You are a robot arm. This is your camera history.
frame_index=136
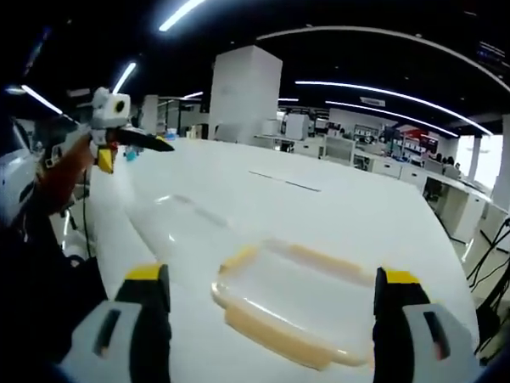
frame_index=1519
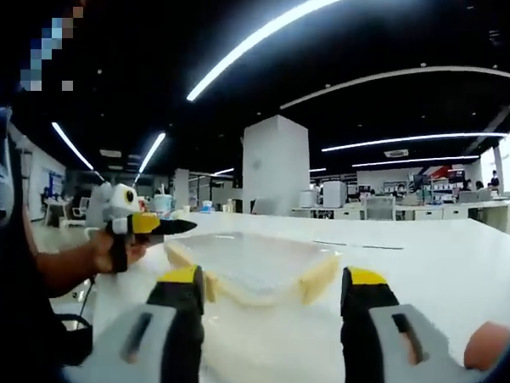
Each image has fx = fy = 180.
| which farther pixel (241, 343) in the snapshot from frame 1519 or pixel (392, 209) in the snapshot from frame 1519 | pixel (392, 209) in the snapshot from frame 1519 |
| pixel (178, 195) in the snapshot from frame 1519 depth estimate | 5.64 m |
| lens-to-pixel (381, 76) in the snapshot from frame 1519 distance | 1.73 m |
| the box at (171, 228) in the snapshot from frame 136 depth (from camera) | 0.31 m |
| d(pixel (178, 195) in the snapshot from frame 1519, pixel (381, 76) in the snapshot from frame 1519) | 6.18 m |
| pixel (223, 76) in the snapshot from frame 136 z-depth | 3.11 m |
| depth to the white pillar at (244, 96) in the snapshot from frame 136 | 2.97 m |
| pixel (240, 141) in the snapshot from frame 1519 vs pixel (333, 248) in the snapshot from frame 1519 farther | pixel (240, 141) in the snapshot from frame 1519 |
